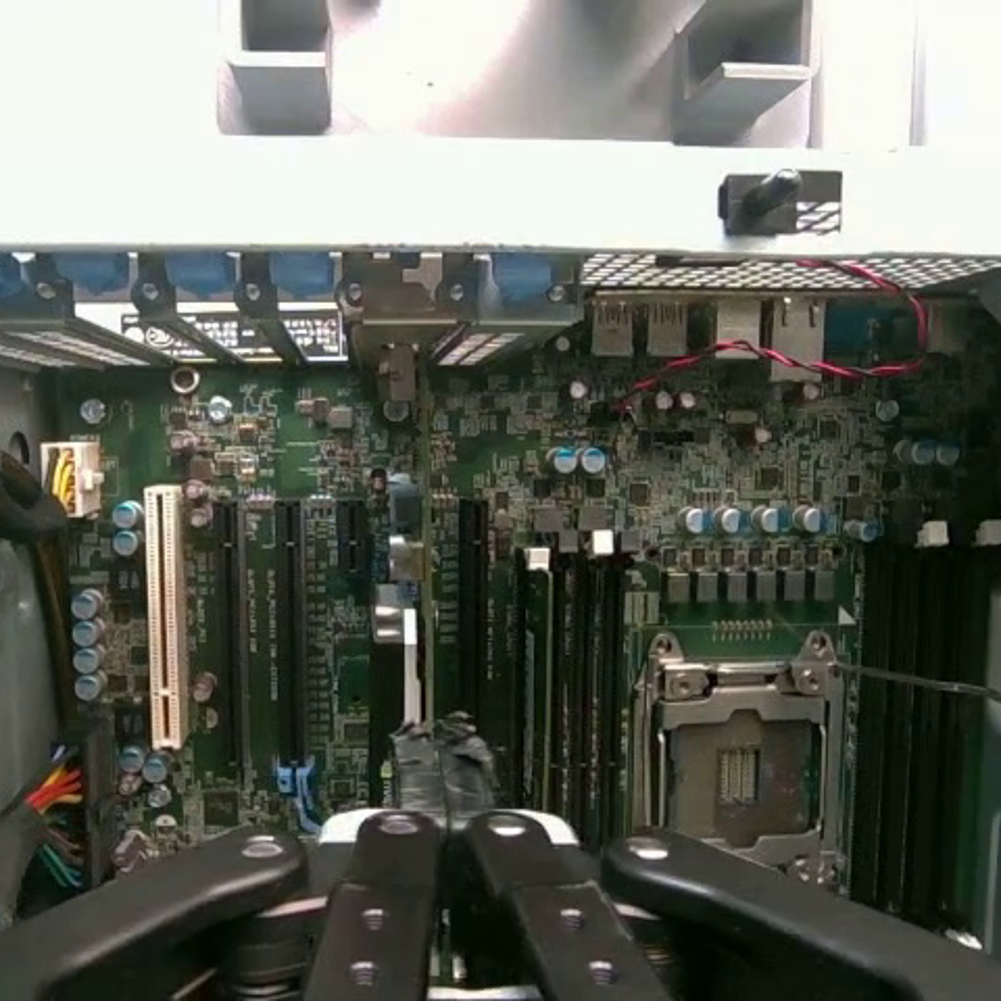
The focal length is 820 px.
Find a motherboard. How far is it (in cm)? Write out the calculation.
Position in the image: (589, 551)
Edges: (73, 587), (866, 604)
Span in the image = sqrt((866 - 73)**2 + (604 - 587)**2) = 793 px
Physical span ~ 27.5 cm
Depth = focal length * physical span / span in the image = 820 * 27.5 / 793 = 28.4 cm
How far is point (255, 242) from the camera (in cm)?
12.4
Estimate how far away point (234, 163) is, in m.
0.122
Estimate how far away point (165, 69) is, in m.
0.276
